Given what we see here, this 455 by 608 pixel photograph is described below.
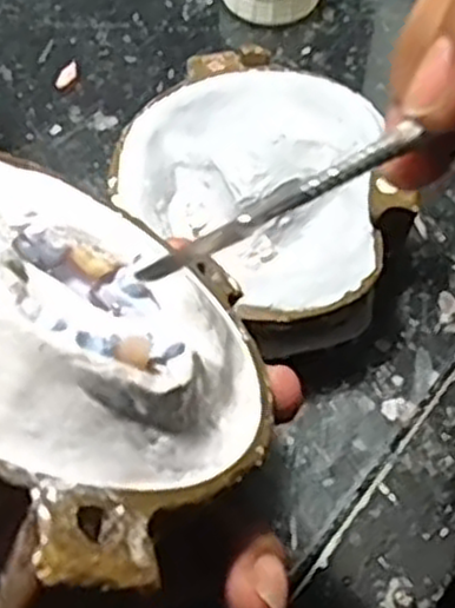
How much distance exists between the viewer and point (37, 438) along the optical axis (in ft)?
0.433

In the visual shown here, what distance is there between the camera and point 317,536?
0.252 metres

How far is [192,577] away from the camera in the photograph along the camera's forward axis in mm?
246

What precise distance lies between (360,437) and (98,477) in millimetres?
148

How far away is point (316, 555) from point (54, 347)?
0.140 m

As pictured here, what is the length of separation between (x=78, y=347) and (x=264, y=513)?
0.131m

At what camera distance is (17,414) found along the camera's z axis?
0.431 ft

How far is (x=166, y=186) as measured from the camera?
283 mm

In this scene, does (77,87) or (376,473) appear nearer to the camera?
(376,473)

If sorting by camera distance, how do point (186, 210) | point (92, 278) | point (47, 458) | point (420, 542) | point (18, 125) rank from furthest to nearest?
point (18, 125) > point (186, 210) > point (420, 542) > point (92, 278) > point (47, 458)

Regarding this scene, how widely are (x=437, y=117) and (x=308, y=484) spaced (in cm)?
15.5

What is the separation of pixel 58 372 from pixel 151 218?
14.3 centimetres

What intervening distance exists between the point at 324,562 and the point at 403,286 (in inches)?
3.71

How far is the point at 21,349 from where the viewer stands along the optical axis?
135 millimetres

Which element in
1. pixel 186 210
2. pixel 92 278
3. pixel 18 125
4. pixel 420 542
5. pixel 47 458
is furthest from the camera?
pixel 18 125

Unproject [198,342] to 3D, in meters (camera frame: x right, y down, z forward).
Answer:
(-0.006, 0.008, 0.181)

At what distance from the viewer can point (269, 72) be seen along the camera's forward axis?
12.12 inches

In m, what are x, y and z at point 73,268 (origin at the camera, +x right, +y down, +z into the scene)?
(-0.033, -0.008, 0.189)

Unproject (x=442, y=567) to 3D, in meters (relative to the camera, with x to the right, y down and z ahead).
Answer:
(0.060, 0.073, 0.249)

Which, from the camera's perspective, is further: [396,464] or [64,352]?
[396,464]

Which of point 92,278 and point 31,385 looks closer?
point 31,385

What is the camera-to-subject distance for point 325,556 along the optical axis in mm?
251

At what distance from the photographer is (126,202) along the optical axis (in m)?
0.274
